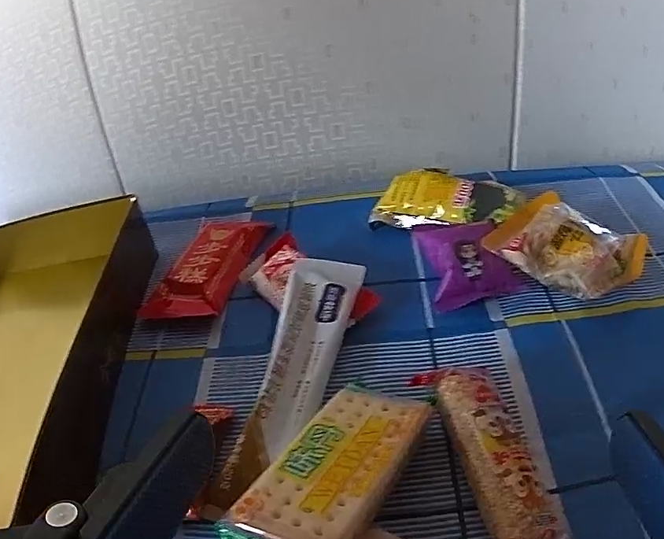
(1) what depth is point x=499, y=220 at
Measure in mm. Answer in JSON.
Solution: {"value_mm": 315}
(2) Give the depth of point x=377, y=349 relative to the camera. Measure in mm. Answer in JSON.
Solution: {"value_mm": 271}
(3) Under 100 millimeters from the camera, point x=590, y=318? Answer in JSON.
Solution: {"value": false}
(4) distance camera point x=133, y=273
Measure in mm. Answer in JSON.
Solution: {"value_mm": 328}
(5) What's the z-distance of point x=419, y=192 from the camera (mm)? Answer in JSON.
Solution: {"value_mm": 346}
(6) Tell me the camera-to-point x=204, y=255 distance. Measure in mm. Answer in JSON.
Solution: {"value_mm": 344}
